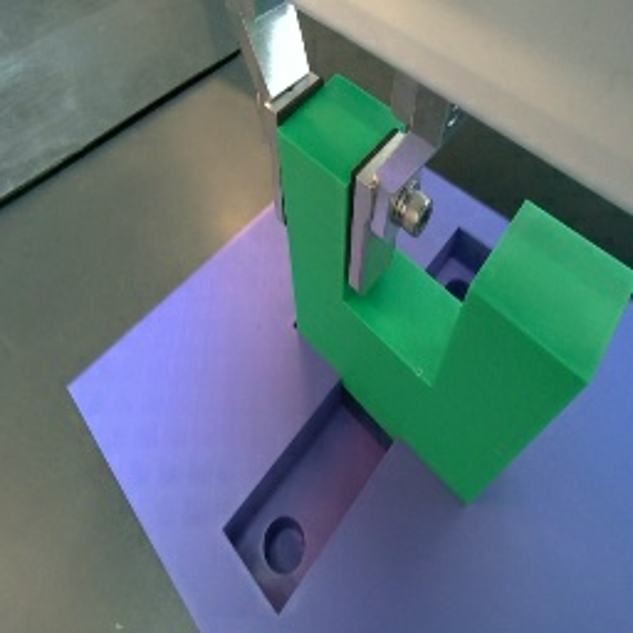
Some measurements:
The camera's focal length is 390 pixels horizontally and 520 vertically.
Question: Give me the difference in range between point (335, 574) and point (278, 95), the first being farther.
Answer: ~2.1 cm.

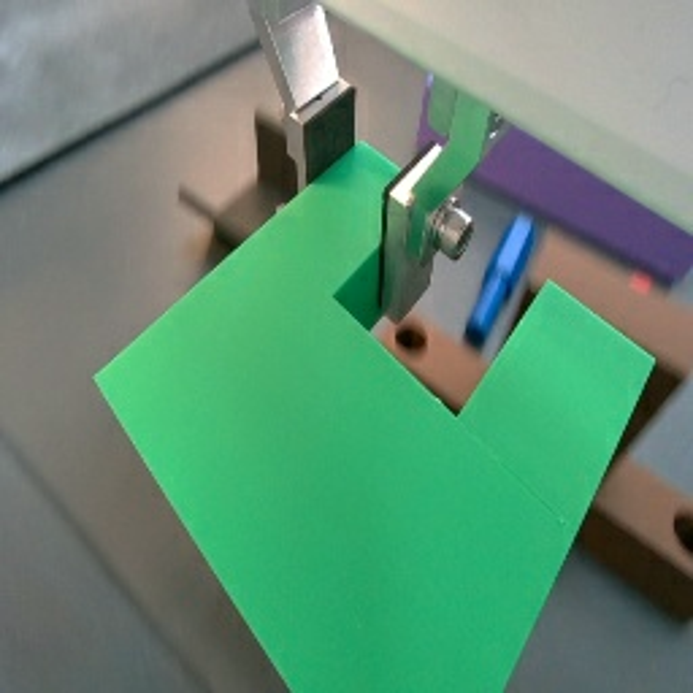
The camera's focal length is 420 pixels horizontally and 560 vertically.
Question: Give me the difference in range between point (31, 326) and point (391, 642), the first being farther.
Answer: ~18.4 cm.

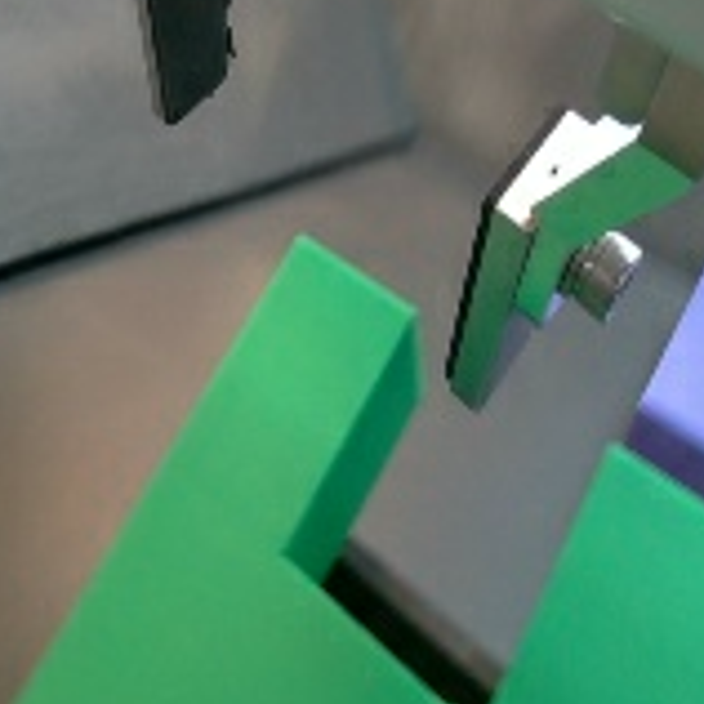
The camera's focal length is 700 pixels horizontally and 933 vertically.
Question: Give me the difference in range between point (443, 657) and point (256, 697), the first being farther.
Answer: ~2.8 cm.

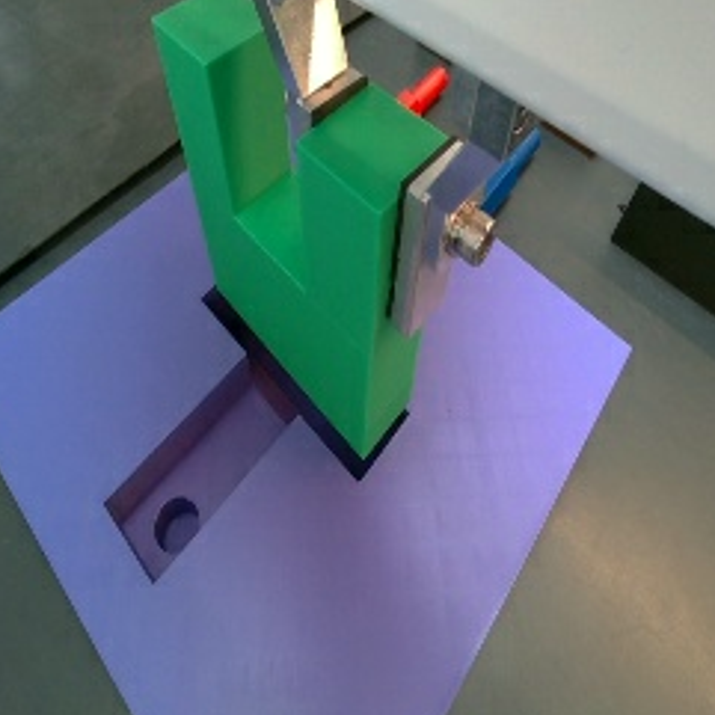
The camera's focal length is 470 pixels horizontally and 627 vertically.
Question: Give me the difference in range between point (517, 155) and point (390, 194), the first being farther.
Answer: ~23.1 cm.

